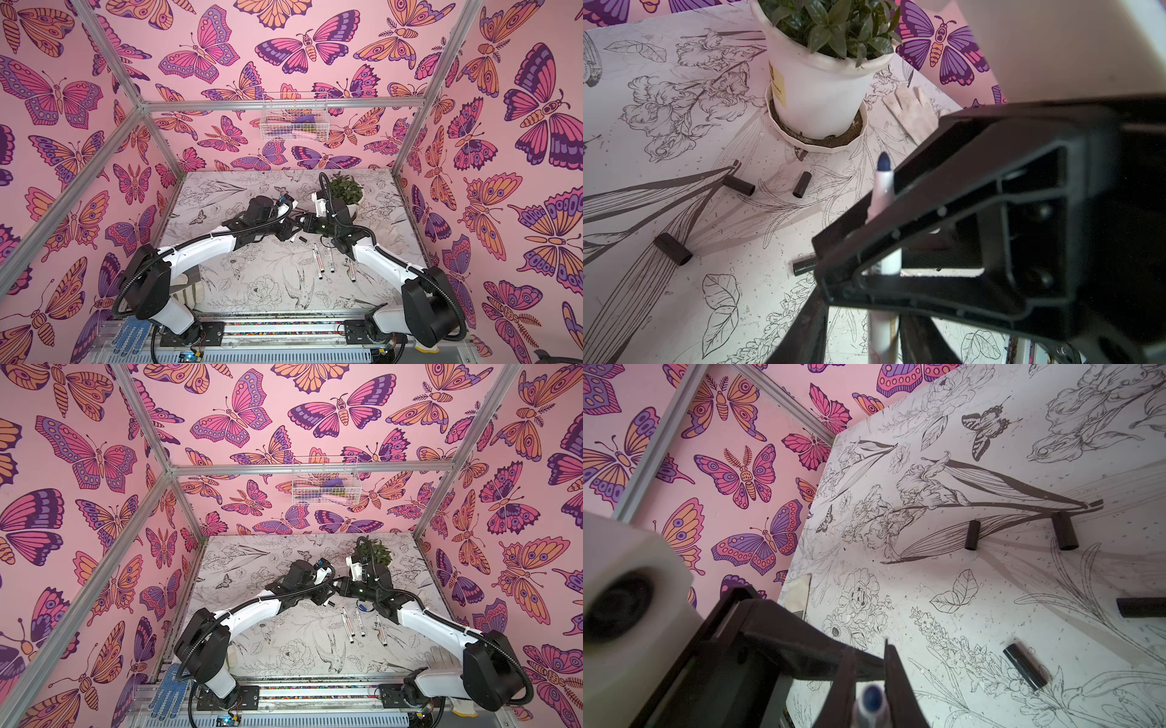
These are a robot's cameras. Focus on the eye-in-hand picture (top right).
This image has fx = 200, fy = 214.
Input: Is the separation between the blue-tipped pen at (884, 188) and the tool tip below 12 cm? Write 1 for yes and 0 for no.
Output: 1
